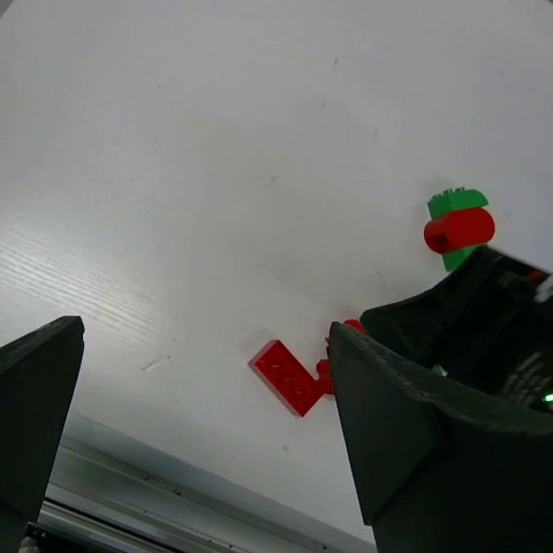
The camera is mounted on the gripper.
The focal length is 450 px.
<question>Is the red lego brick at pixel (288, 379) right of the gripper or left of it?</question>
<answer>right</answer>
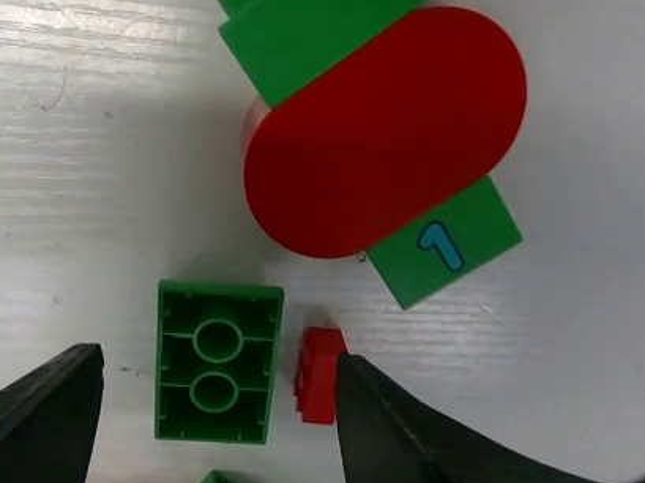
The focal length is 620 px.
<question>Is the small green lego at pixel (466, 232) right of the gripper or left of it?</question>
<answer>right</answer>
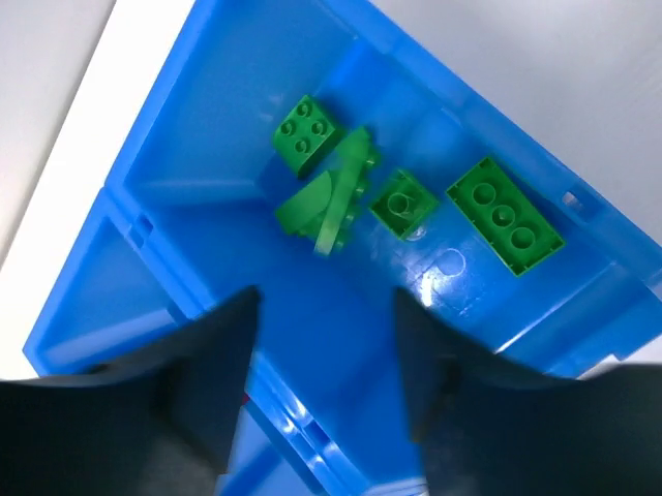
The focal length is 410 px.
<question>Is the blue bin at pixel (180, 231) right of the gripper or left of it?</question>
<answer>left</answer>
